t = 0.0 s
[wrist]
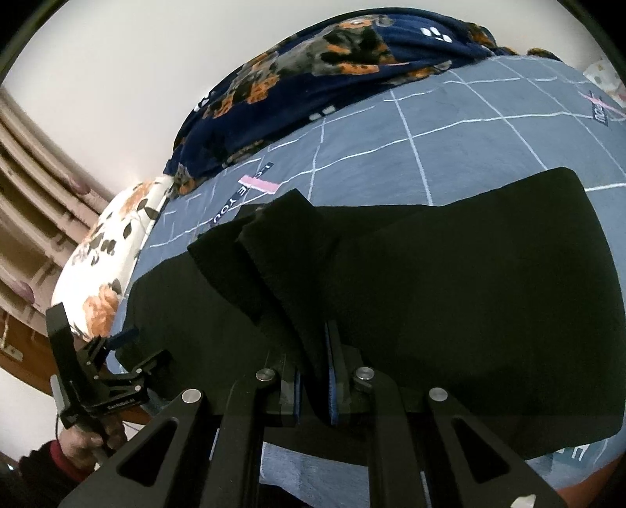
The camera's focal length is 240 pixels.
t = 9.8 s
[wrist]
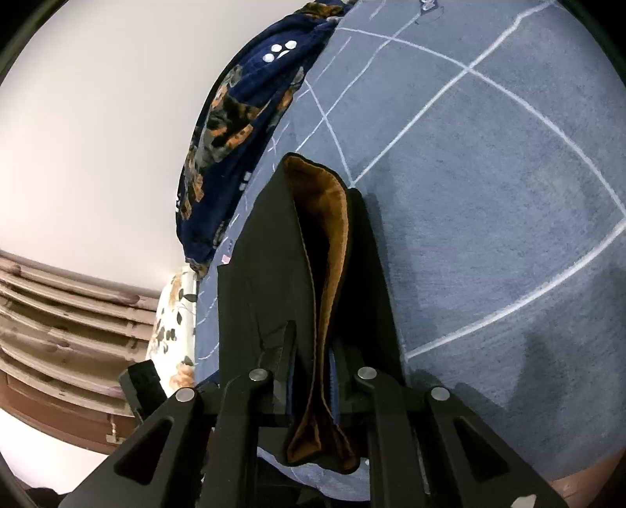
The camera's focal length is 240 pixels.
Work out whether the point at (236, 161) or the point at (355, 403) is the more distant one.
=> the point at (236, 161)
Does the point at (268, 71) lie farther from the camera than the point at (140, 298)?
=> no
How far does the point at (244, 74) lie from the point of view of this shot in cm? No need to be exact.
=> around 28 centimeters
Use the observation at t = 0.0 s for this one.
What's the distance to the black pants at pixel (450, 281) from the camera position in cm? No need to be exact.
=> around 12 centimeters
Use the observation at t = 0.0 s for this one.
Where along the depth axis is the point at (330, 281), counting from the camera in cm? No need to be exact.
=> around 15 centimeters
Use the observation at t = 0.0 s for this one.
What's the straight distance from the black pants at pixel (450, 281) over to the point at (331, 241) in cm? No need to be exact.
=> around 8 centimeters
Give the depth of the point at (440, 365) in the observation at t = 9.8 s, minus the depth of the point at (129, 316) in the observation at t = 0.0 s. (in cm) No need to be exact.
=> -23 centimeters
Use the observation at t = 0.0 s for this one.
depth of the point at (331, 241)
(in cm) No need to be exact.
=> around 17 centimeters
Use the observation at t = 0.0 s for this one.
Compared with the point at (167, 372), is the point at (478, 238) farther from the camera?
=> no
